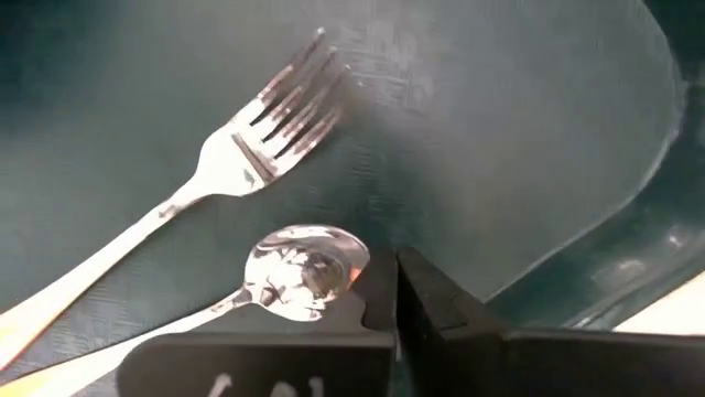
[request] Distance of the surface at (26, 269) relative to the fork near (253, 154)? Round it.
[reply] About 11 cm.
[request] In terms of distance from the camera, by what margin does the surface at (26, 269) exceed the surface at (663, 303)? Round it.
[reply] About 3 cm.
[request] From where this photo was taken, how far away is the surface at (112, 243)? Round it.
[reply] About 14 cm.
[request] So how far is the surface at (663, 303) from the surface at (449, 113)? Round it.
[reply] About 9 cm.
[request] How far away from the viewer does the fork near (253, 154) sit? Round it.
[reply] About 13 cm.
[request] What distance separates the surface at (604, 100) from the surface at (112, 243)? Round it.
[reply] About 19 cm.
